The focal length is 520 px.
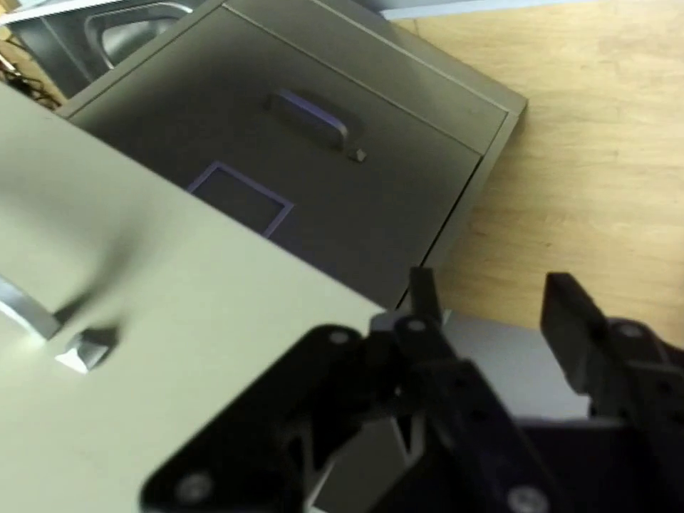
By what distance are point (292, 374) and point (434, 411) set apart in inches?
1.22

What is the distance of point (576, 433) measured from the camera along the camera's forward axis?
0.090 meters

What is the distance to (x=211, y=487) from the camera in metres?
0.079

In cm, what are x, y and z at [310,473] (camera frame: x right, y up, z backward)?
(-0.6, -4.4, -10.6)

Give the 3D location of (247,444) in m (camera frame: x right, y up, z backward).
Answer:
(-0.015, -0.031, -0.088)

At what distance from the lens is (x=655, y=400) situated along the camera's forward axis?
8.8 centimetres

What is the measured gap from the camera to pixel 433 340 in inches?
4.68

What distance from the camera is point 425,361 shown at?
0.348ft

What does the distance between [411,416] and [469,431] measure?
0.089 ft

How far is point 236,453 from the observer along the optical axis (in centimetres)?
8.6

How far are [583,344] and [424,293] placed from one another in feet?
0.143

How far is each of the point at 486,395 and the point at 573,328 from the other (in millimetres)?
59

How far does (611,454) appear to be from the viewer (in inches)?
3.34

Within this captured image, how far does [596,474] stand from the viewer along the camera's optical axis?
8.0cm

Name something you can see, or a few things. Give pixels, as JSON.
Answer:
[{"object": "table", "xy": [603, 142]}]
